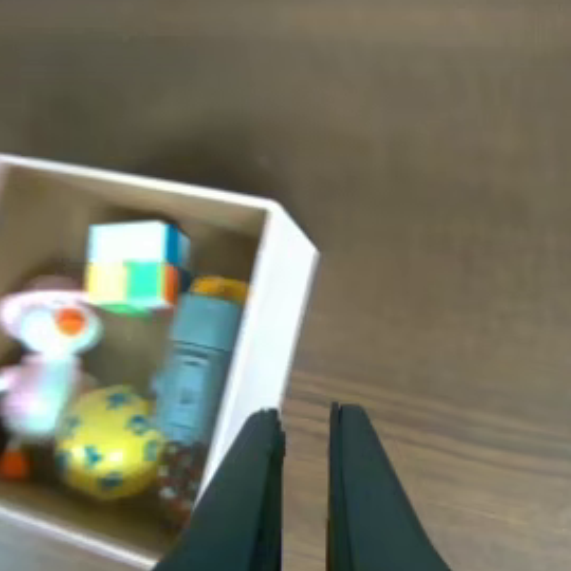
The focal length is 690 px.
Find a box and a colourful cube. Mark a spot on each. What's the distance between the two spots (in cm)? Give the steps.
Box: pixel (34, 206), depth ≈ 44.3 cm
Colourful cube: pixel (138, 250), depth ≈ 42.8 cm
Offset in the image plane ≈ 7.6 cm
Depth offset = 44.3 - 42.8 = 1.5 cm
Distance = √(offset in the image plane² + depth offset²) = √(7.6² + 1.5²) = 7.7 cm
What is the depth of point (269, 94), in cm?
50.2
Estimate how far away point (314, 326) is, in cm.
44.0
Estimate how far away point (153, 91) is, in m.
0.527
